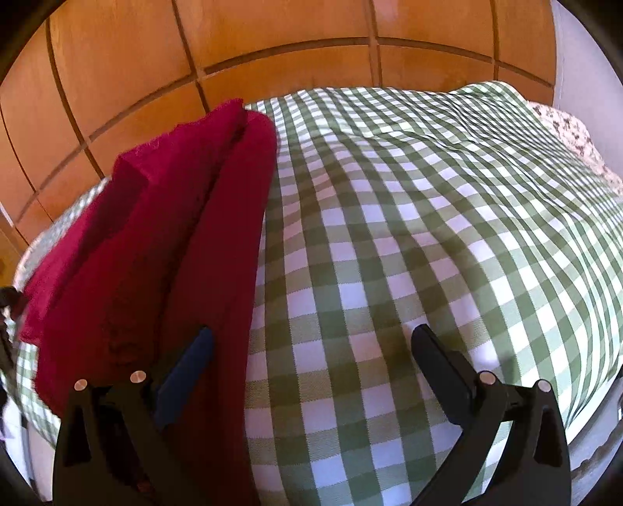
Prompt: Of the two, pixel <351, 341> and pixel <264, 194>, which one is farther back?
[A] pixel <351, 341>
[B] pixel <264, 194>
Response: B

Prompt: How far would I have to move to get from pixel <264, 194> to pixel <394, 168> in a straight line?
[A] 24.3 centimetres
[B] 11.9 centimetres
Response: B

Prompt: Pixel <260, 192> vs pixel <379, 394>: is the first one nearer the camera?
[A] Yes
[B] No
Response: B

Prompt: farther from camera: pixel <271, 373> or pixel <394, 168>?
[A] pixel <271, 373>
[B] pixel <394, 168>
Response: B

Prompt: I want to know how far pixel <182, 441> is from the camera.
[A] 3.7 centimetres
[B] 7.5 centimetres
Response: B

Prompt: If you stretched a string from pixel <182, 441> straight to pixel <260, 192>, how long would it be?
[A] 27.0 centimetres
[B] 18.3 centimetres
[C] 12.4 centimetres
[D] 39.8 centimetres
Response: B

